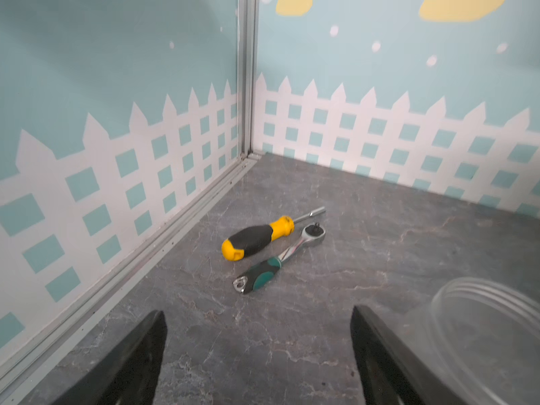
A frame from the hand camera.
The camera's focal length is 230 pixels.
camera-to-pixel (69, 141) distance (centimeters):
22.2
direct distance pixel (301, 93)–pixel (442, 260) (centimeters):
38.2
straight-line distance pixel (69, 141) to pixel (249, 30) (centimeters):
39.1
